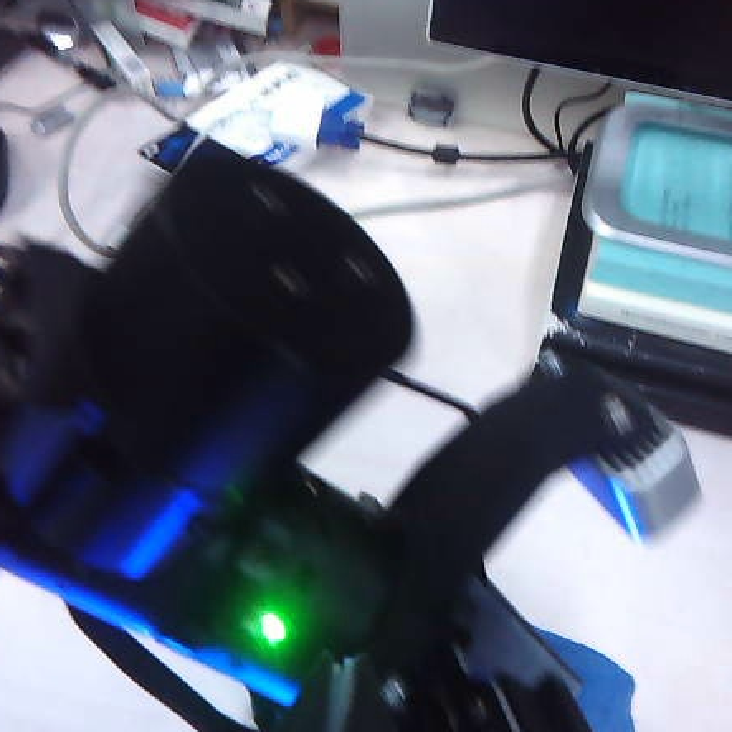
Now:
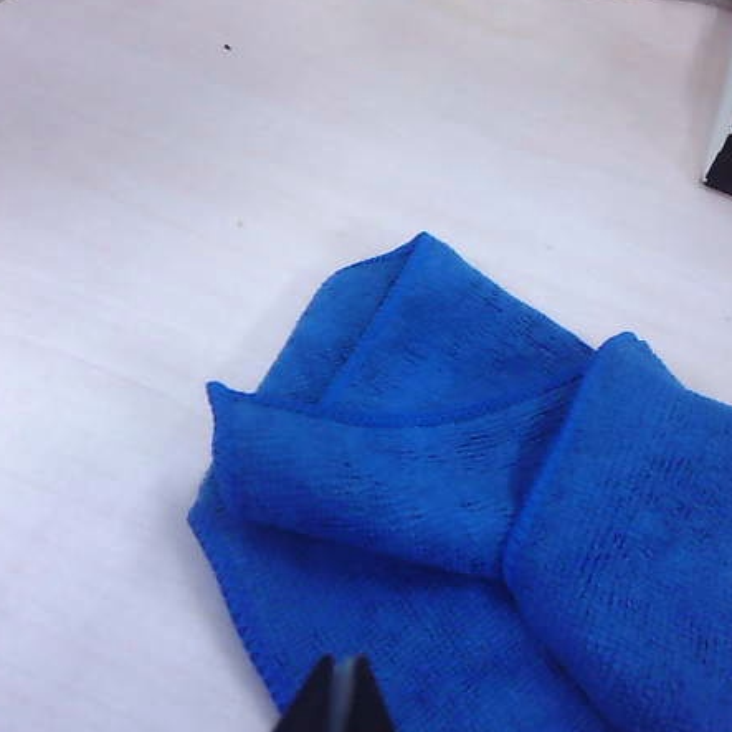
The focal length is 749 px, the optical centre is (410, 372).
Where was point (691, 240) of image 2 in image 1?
hidden
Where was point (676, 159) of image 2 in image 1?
[514, 367]
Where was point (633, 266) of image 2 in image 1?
hidden
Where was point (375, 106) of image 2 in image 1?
hidden
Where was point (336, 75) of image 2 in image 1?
hidden
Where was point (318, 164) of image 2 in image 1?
hidden
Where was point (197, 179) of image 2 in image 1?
hidden
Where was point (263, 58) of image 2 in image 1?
hidden
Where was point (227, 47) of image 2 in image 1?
hidden
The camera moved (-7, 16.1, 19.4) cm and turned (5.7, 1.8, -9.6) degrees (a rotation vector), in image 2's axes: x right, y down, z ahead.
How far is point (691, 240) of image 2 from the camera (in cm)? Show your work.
Same point in image 1: hidden, so can't triangulate
Depth by eye ~ 31.5 cm
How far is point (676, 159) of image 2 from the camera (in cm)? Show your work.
Same point in image 1: (514, 367)
Lens distortion: small
With the camera's turn undone = (514, 367) rotated by (-5.7, -1.8, 9.6) degrees = (484, 457)
Shift in y = 457 - 159 = 298 px
Pixels from centre = 457 - 372 = 85 px
Depth = (focal length * move down - pixels from centre * move ahead) / shift = (749 * 16.1 - 85 * 19.4) / 298 = (12058.9 - 1649) / 298 = 10409.9 / 298 = 34.9 cm
